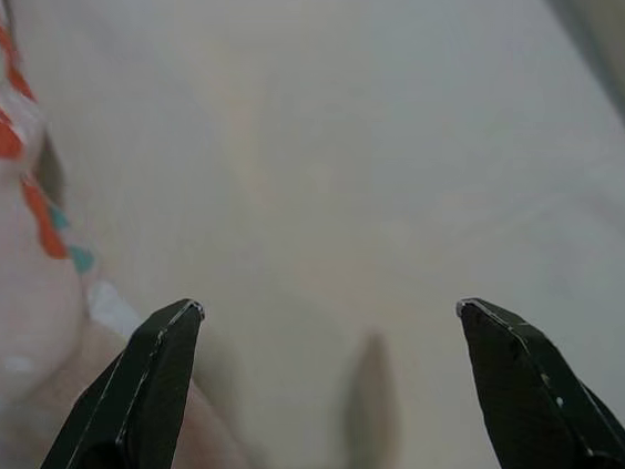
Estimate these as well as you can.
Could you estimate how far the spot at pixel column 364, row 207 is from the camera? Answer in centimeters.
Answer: 17.5 cm
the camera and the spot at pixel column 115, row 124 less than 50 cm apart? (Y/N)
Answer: Y
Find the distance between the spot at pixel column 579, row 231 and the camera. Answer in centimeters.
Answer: 16.9 cm
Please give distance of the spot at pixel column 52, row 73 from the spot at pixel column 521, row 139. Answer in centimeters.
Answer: 20.2 cm
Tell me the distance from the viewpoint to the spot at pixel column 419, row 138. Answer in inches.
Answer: 7.2 in
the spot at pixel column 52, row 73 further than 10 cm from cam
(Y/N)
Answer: Y
